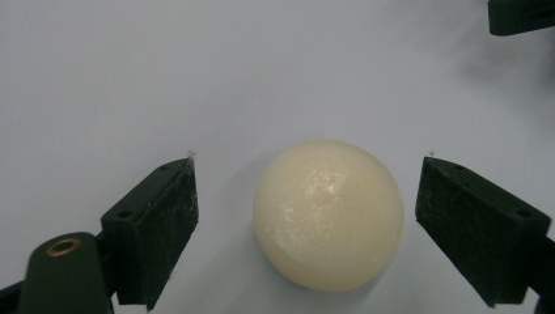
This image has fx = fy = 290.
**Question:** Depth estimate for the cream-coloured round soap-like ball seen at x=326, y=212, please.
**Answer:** The camera is 116 mm from the cream-coloured round soap-like ball seen at x=326, y=212.

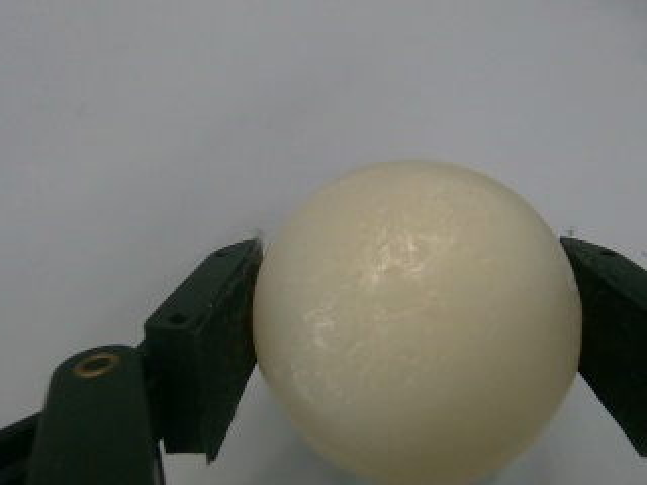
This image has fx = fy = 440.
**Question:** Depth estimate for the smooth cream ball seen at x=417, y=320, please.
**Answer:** The camera is 71 mm from the smooth cream ball seen at x=417, y=320.

